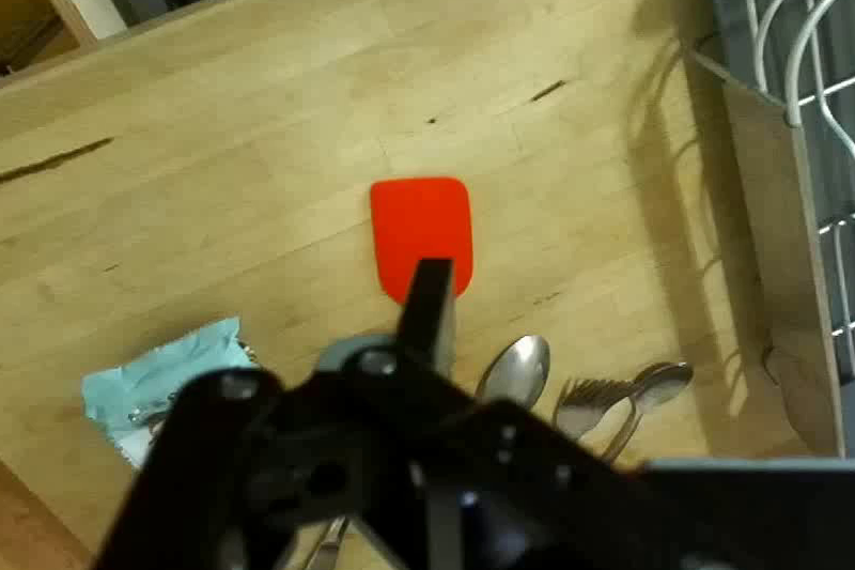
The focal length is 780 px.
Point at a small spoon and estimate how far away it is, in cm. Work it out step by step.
Pixel: (514, 378)
Edges: (490, 364), (547, 375)
Apparent span = √((547 - 490)² + (375 - 364)²) = 58 px
True span ≈ 4.0 cm
Distance from the camera = focal length · true span / apparent span = 780 · 4.0 / 58 = 53.8 cm
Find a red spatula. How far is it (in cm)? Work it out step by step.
Pixel: (419, 206)
Edges: (375, 243), (471, 234)
Apparent span = √((471 - 375)² + (243 - 234)²) = 96 px
True span ≈ 5.6 cm
Distance from the camera = focal length · true span / apparent span = 780 · 5.6 / 96 = 45.5 cm
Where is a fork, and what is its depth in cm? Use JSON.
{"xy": [590, 396], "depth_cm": 54.7}
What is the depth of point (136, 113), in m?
0.388
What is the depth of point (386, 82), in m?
0.411
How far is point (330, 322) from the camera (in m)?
0.471
